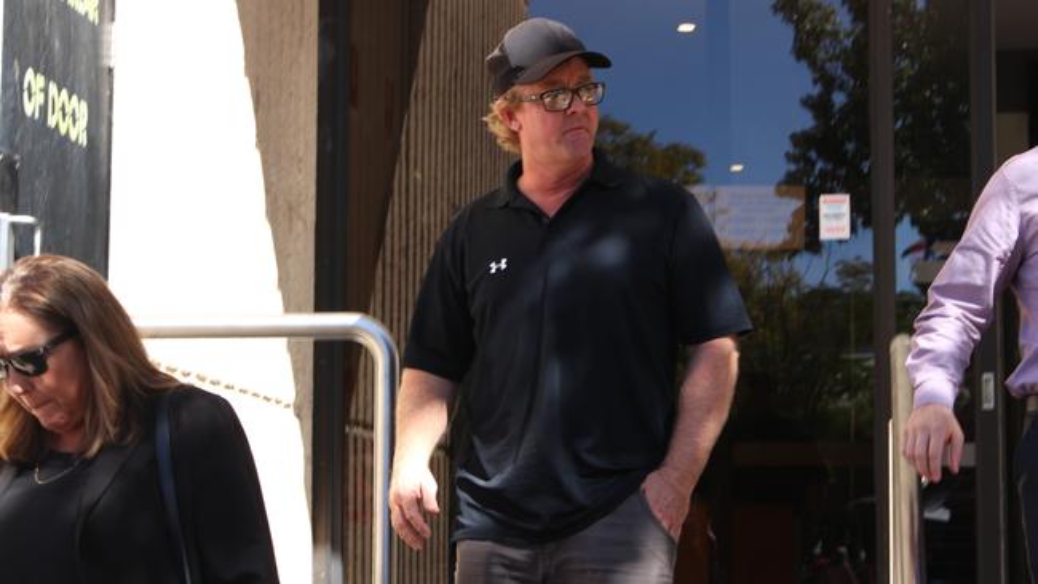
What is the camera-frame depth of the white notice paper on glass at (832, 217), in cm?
571.9
